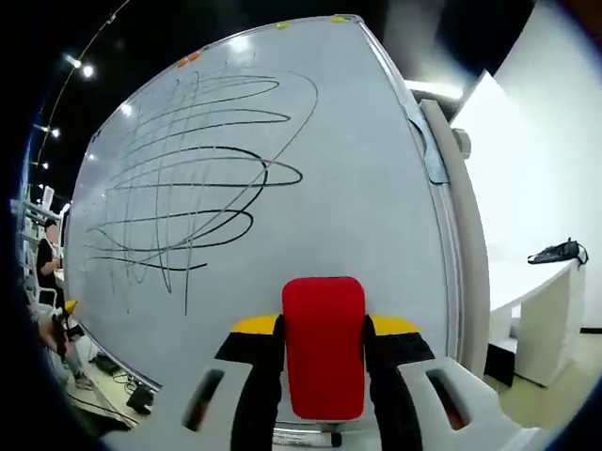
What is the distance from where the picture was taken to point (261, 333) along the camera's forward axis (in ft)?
0.283

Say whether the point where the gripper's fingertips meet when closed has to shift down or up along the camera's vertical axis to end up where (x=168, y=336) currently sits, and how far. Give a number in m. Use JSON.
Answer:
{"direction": "down", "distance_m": 0.061}

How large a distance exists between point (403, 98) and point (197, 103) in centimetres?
28.4

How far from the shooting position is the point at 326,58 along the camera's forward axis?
20.9 centimetres

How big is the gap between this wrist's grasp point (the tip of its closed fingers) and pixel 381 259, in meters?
0.054

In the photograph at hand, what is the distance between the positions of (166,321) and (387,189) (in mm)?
260

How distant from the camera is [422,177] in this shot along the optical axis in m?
0.165

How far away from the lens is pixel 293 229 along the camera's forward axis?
0.524 ft

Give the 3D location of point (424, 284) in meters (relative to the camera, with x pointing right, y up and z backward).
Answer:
(0.087, -0.046, -0.141)

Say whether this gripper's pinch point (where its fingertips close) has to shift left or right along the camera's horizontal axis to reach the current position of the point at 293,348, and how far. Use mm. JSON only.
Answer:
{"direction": "left", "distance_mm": 26}

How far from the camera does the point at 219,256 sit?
158 mm

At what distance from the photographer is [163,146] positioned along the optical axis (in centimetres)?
19.7

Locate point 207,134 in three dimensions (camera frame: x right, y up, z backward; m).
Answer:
(-0.133, 0.112, -0.191)

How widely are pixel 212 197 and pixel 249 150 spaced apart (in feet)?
0.196

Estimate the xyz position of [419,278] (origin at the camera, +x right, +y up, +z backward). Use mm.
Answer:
(83, -41, -143)

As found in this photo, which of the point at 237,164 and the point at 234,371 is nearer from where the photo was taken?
the point at 234,371

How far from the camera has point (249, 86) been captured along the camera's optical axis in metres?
0.207

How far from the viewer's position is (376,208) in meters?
0.160

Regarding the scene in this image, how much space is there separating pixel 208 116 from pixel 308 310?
0.253m

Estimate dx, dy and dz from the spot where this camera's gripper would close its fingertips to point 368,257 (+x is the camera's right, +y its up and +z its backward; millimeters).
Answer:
(28, 32, -23)

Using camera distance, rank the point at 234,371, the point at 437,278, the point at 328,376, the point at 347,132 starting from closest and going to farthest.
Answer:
the point at 234,371
the point at 328,376
the point at 437,278
the point at 347,132

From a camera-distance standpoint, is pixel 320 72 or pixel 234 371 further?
pixel 320 72

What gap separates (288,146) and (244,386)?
0.188m

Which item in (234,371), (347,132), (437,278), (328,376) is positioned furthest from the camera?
(347,132)

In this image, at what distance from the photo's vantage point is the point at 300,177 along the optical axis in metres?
0.170

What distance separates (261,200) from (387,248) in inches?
4.43

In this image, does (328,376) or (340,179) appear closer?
(328,376)
